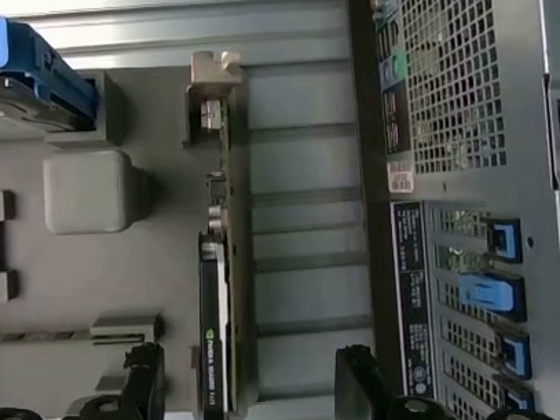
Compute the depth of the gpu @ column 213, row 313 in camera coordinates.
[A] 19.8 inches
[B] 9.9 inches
B
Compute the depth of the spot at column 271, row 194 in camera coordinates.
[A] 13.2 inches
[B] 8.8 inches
A
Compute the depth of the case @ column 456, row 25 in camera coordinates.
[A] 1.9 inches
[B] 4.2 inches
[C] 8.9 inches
C
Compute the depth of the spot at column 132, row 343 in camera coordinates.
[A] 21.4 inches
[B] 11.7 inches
B
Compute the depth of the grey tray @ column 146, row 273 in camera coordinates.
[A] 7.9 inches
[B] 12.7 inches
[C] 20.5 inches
B
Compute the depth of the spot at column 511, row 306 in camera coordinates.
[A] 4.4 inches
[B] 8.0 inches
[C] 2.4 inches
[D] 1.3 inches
B
